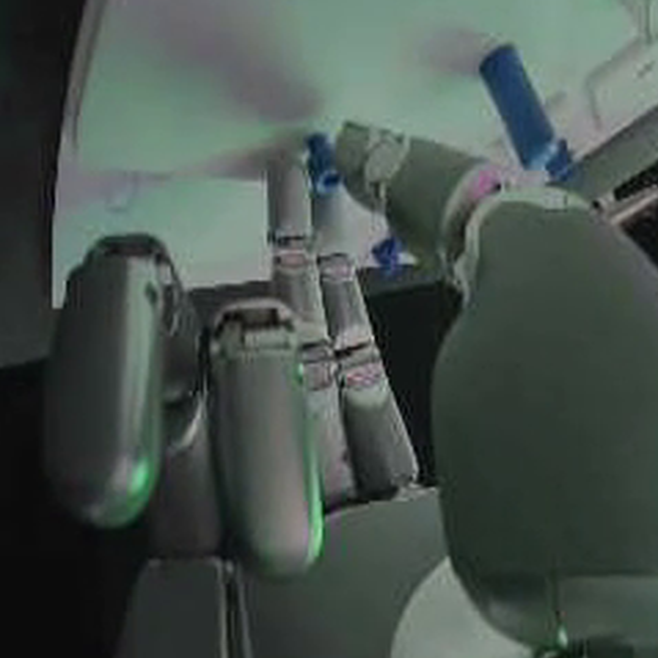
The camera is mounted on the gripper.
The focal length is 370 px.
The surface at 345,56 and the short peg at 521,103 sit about 6.3cm from each other.
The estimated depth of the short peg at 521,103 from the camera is 10.6cm.
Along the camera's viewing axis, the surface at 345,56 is 11.0cm out.
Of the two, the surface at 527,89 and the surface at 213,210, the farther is the surface at 213,210.
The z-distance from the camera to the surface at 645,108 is 22.5cm.
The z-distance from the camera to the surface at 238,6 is 8.2cm.
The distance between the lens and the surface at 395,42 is 11.0cm.
